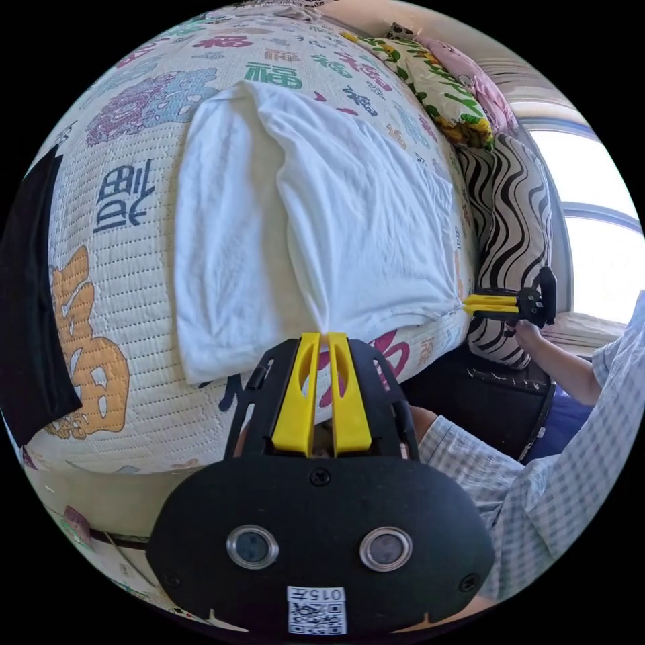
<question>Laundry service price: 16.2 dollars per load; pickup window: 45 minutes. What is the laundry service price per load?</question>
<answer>16.2 dollars</answer>
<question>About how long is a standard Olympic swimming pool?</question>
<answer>50 metres</answer>
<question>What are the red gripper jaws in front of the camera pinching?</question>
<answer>The gripper's jaws are yellow, not red, and they are pinching a white cloth.</answer>
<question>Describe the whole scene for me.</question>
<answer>A fisheye view shows a bed with a quilted cover decorated with colourful Chinese characters, with a white piece of fabric spread on top. Two black and yellow grippers hold the fabric, and a person in a checked garment is at the right. Patterned pillows lie near a bright window, and a black cloth rests on the left side of the bed.</answer>
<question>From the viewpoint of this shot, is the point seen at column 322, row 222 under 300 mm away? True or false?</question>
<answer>true</answer>
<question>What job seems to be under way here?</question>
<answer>Someone seems to be using two hand-held grippers to fold or straighten a white garment on a bed.</answer>
